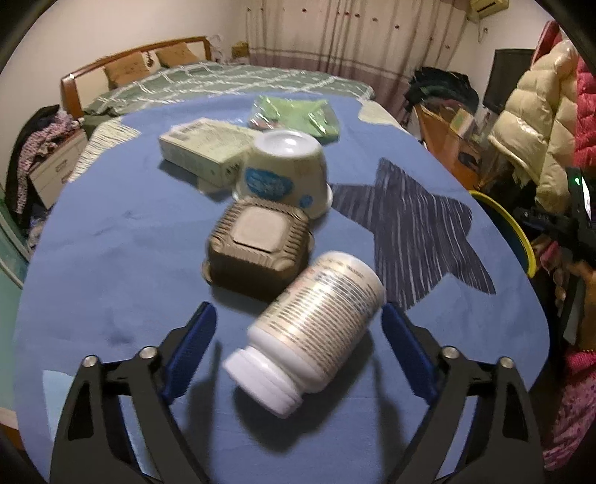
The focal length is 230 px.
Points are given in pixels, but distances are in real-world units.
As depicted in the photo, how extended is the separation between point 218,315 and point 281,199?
9.8 cm

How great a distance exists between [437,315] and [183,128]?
32.9cm

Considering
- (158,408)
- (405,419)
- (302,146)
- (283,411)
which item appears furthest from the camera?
(302,146)

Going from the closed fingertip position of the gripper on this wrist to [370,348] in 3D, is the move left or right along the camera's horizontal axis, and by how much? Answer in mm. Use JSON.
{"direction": "right", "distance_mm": 47}

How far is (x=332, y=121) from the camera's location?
1.029 ft

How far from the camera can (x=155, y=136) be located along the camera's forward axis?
0.281 metres

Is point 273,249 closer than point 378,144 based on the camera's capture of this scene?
Yes

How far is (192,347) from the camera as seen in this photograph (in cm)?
8.0

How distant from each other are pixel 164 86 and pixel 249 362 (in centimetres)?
208.7

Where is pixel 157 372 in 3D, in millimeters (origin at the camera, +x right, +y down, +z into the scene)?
(-47, 43, 59)

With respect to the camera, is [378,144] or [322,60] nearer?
[378,144]

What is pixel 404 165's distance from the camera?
289 mm

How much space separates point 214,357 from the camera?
0.116 meters

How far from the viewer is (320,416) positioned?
0.101 metres

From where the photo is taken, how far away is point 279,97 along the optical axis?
1.222ft

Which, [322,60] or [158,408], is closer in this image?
[158,408]

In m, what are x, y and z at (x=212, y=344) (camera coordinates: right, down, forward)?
(-0.049, 0.059, 0.122)

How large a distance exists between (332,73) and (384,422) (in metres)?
3.202

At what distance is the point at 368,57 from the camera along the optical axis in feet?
6.492

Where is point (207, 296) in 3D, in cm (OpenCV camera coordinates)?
(-5.8, 3.4, 14.1)

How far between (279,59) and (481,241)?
3.356 meters

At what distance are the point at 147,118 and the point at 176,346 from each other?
16.54 inches

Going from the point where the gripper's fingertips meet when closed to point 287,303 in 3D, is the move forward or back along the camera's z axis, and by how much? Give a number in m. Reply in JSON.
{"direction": "back", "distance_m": 0.030}

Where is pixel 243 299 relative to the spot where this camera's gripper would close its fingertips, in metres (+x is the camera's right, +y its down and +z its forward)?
(-0.034, 0.000, 0.013)

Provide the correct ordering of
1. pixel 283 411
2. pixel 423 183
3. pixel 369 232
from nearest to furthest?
pixel 283 411
pixel 369 232
pixel 423 183

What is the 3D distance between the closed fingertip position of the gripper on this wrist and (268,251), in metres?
0.036

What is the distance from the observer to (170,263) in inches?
5.98
